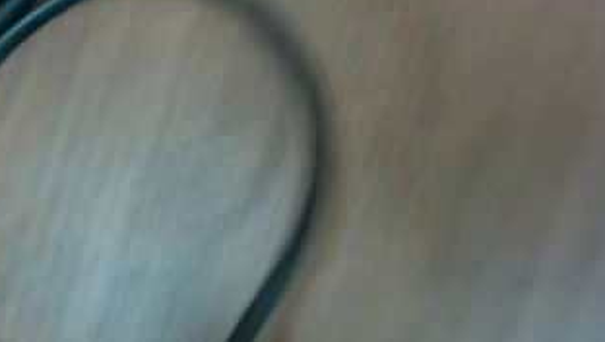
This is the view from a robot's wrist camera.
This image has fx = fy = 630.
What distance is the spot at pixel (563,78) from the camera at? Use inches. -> Depth: 5.4 in.
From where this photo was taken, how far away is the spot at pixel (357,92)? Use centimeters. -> Estimated at 13.7 cm.
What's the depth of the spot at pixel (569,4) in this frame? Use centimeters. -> It's roughly 13.8 cm from the lens.
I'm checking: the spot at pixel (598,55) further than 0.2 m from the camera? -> No.
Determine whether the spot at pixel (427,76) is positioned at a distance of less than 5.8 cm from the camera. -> No.
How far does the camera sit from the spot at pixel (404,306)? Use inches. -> Roughly 5.2 in.
